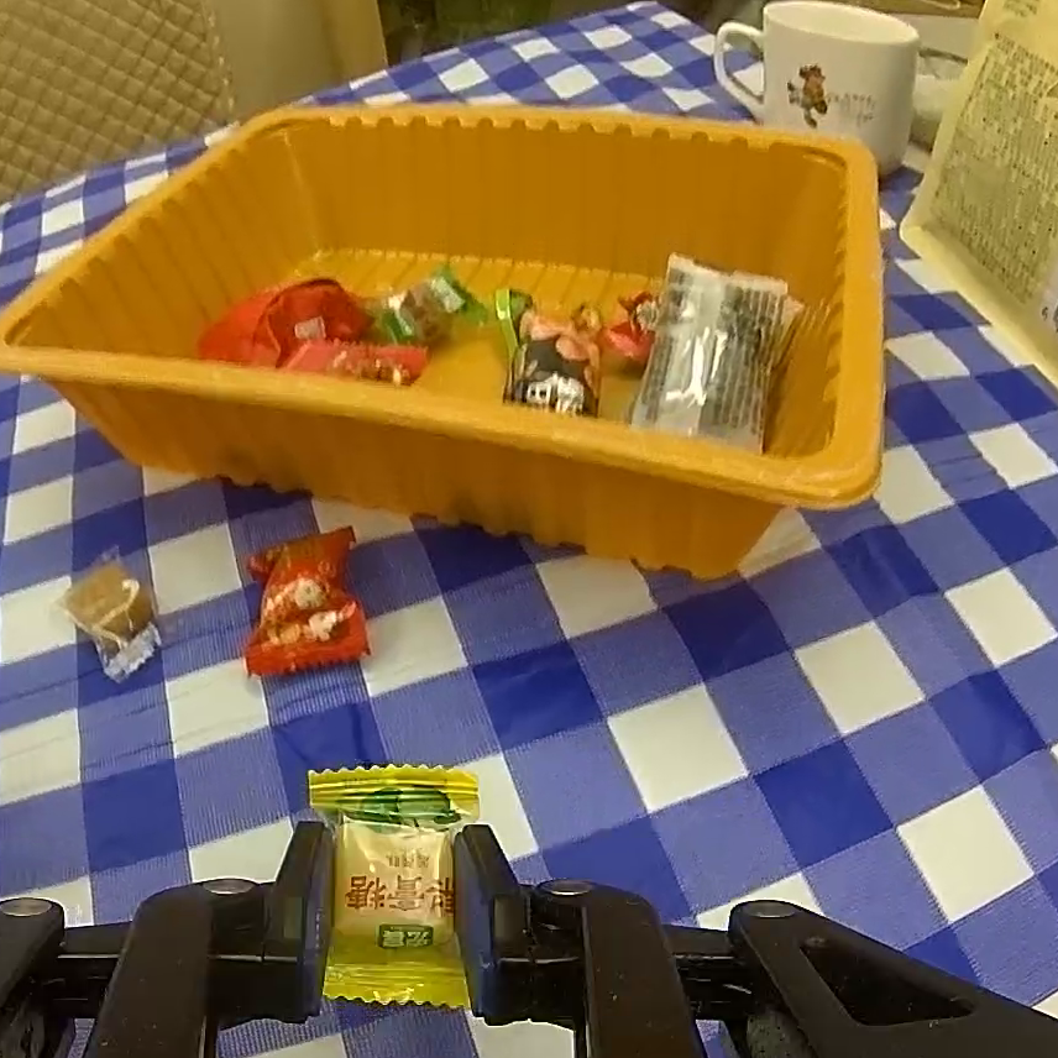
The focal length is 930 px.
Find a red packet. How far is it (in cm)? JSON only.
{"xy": [305, 605], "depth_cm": 24.9}
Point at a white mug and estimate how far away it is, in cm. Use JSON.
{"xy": [827, 74], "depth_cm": 35.5}
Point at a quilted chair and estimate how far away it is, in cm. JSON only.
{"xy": [53, 55], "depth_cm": 97.5}
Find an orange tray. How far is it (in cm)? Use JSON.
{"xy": [396, 462], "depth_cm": 25.8}
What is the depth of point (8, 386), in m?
0.386
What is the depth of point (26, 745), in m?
0.253
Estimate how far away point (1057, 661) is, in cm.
21.1
